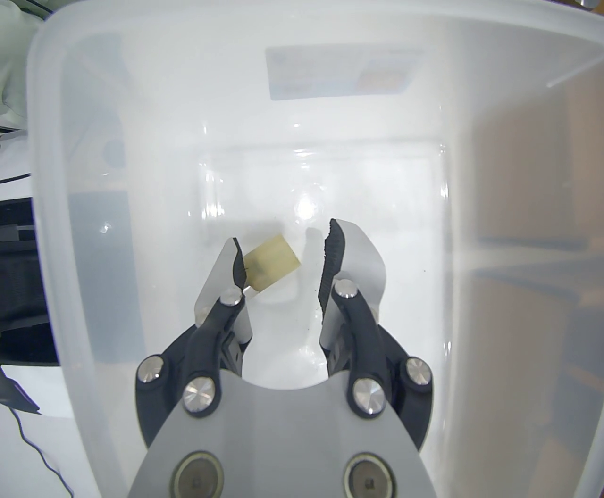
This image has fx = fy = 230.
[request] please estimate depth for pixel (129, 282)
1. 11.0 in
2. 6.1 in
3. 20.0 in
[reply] 2. 6.1 in
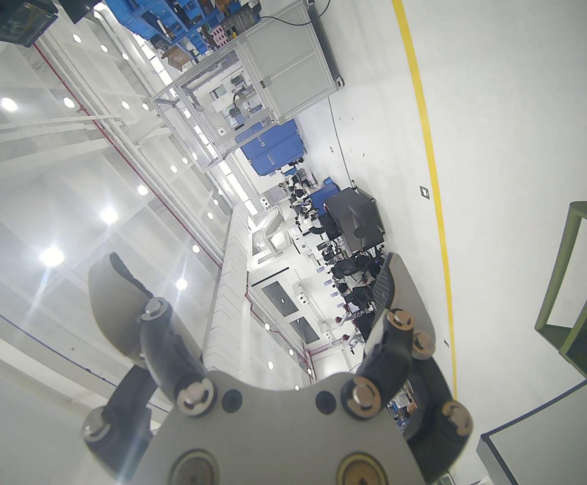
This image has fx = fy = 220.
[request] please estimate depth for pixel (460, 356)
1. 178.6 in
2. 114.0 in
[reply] 2. 114.0 in
